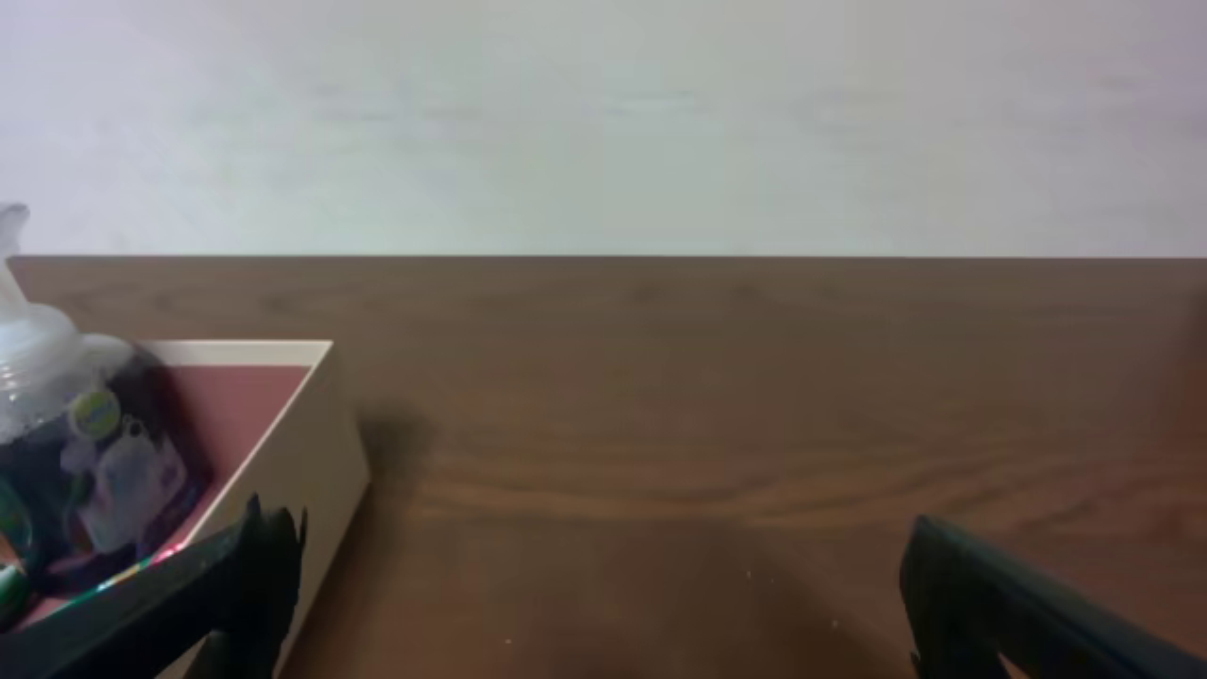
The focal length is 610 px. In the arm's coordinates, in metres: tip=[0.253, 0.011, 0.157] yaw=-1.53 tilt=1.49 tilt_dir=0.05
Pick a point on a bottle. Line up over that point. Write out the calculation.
Bottle: at (102, 461)
Going straight down, the gripper lands: below the image
Offset right in the image ~ -0.232 m
Offset up in the image ~ 0.144 m
Image right, in the arm's axes = (cos(yaw), sin(yaw)) = (cos(-1.53), sin(-1.53)) = (0.041, -0.999)
Image up, in the arm's axes = (-sin(yaw), cos(yaw)) = (0.999, 0.041)
Move = offset right * image right + offset up * image up = -0.232 * (0.041, -0.999) + 0.144 * (0.999, 0.041) = (0.134, 0.238) m
New position = tip + move = (0.253, 0.011) + (0.134, 0.238) = (0.387, 0.249) m
Length of the move = sqrt(0.134**2 + 0.238**2) = 0.273 m
Lined up to begin with (within 0.02 m)? 0.273 >= 0.02, so no
